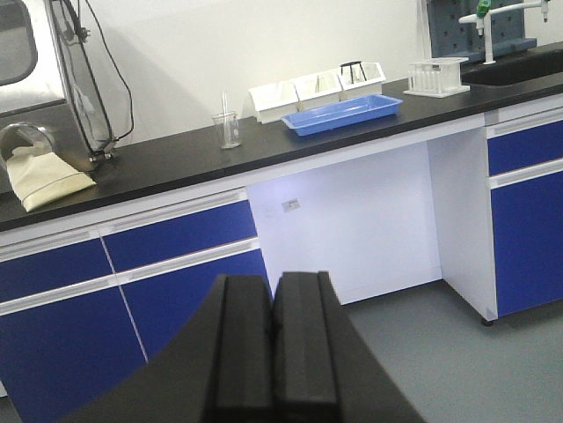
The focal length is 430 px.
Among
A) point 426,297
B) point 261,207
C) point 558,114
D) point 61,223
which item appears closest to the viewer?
point 61,223

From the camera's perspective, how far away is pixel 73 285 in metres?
1.15

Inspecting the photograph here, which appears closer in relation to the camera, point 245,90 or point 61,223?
point 61,223

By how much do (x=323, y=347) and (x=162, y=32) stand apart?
5.787ft

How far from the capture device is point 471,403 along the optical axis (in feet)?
3.88

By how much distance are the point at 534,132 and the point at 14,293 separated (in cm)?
144.4

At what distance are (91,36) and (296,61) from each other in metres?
0.79

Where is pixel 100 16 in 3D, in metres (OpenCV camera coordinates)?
(-0.632, -0.665, 1.626)

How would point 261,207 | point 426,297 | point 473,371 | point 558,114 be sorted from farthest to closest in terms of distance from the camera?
1. point 426,297
2. point 261,207
3. point 473,371
4. point 558,114

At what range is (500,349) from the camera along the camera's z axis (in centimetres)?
134.4

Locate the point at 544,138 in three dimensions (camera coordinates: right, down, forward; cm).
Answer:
(74.8, -15.4, 119.5)

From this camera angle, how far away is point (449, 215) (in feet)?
4.92

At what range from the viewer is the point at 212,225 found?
1154 mm

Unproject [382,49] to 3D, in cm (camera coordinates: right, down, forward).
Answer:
(45.5, -59.3, 178.1)

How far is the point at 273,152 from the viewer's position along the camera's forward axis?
112.0 cm

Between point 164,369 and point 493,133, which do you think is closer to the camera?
point 164,369

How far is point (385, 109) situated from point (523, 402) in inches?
33.77

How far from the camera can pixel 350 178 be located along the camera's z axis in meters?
1.54

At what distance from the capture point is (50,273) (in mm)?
1138

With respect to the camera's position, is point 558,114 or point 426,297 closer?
point 558,114

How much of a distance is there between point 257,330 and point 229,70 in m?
1.74

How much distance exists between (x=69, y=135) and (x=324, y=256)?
3.089 feet

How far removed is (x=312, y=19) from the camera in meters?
1.71
